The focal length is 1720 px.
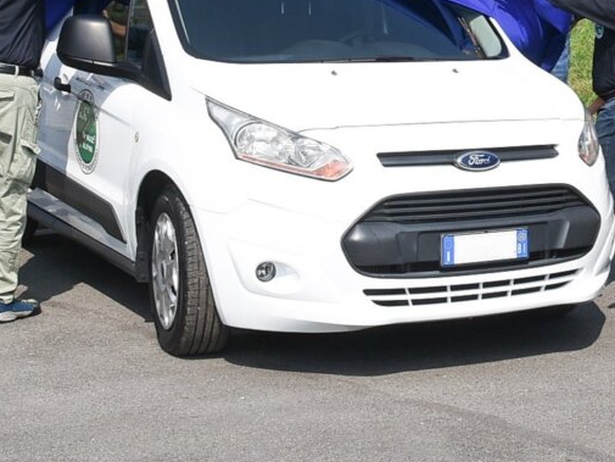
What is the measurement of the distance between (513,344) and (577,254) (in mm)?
619

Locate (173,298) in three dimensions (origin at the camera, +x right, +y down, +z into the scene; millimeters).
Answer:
(-556, 285, 7557)

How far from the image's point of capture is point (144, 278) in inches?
310

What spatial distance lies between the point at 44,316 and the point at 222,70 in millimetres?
1711

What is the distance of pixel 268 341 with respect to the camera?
7902mm

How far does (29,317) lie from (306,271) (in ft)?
6.77

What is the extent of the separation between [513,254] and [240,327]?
1.16 meters

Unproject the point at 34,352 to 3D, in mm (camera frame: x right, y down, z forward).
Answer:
(-1158, 527, 7800)

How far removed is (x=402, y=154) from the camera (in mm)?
7033

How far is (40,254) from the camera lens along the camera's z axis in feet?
33.7

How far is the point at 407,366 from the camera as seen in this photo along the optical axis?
739 centimetres

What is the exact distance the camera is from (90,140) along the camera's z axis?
8.53 meters

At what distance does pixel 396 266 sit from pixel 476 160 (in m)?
0.57

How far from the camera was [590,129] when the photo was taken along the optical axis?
25.2ft

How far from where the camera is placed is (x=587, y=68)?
1691cm

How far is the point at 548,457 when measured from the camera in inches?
234

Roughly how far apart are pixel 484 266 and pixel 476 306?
6.7 inches

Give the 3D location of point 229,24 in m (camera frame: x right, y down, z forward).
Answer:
(-0.34, -0.94, 8.01)
